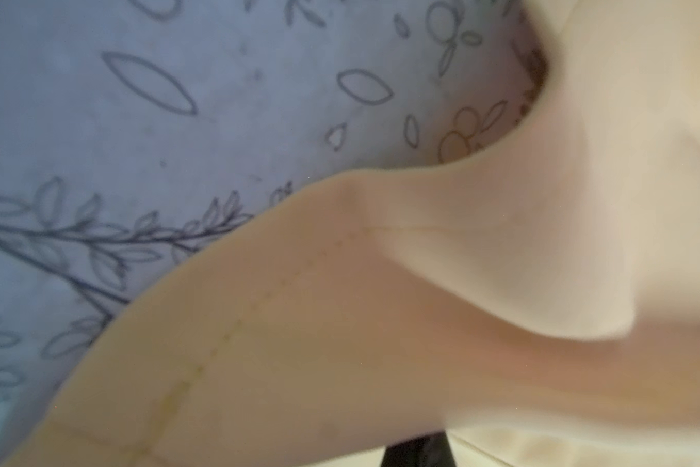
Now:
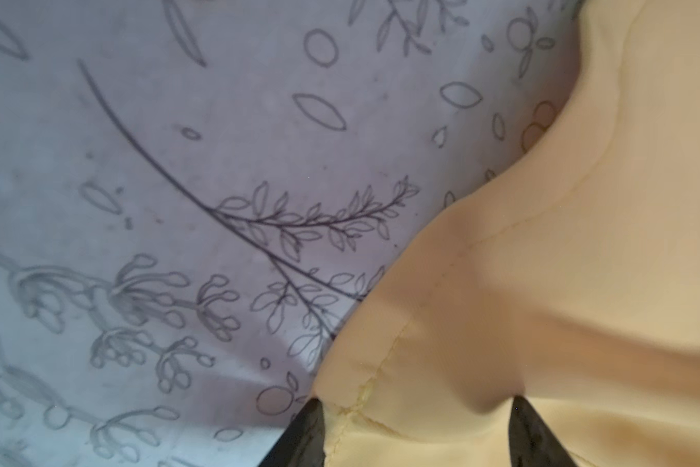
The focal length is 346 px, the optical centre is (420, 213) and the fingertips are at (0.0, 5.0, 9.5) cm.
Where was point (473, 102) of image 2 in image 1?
[381, 98]
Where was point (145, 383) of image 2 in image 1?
out of view
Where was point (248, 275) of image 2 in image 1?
[35, 310]
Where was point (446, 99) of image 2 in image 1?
[345, 89]
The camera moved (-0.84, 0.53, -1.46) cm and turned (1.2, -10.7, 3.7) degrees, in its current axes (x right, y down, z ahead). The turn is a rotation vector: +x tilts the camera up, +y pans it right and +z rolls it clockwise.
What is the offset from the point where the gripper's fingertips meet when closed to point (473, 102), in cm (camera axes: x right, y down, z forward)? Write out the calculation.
In image 1: (381, 98)
Lens distortion: small
Without the rotation = (381, 98) rotated by (-1.2, 10.7, -3.7) degrees = (439, 107)
Shift in x = 439 - 473 = -34 px
Pixels from centre = 439 - 420 = 19 px
Depth = (focal length · move right - pixels from centre · move ahead) / shift = (346 · (-0.84) - 19 · (-1.46)) / (-34) = (-290.64 - (-27.74)) / (-34) = -262.9 / (-34) = 7.7 cm
Right of the camera ≈ 1.2 cm
Down from the camera ≈ -2.3 cm
From the fingertips = (right, down, depth) - fingertips = (1.2, -2.3, 7.7) - (0.0, 5.0, 9.5) = (1.2, -7.3, -1.8) cm
Between the fingers? no
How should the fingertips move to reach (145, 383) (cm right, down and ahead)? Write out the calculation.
In image 1: out of view, so can't triangulate
Depth by eye ≈ 7.5 cm
Right of the camera ≈ -6.0 cm
Down from the camera ≈ 3.5 cm
From the fingertips = (right, down, depth) - fingertips = (-6.0, 3.5, 7.5) - (0.0, 5.0, 9.5) = (-6.0, -1.5, -2.0) cm
Between the fingers? no
